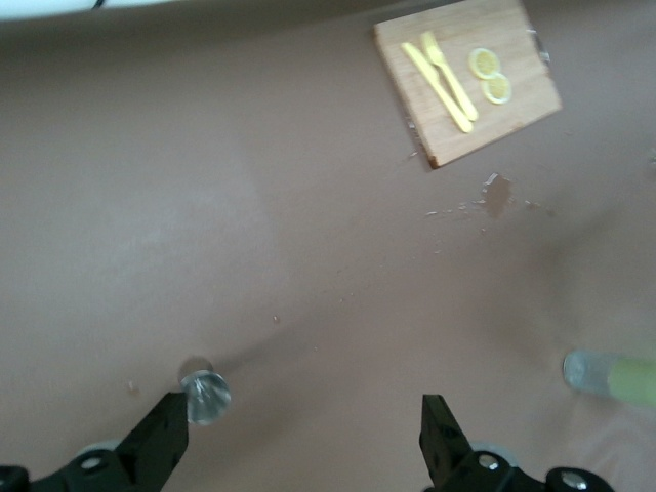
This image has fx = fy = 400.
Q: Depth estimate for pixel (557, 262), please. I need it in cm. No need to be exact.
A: 73cm
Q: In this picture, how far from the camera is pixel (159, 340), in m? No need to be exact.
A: 0.47m
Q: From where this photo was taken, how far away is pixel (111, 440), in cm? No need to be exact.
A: 44cm
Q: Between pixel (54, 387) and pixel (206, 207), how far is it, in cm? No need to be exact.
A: 26cm
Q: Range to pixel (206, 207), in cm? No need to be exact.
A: 50cm
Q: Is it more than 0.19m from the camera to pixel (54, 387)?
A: yes
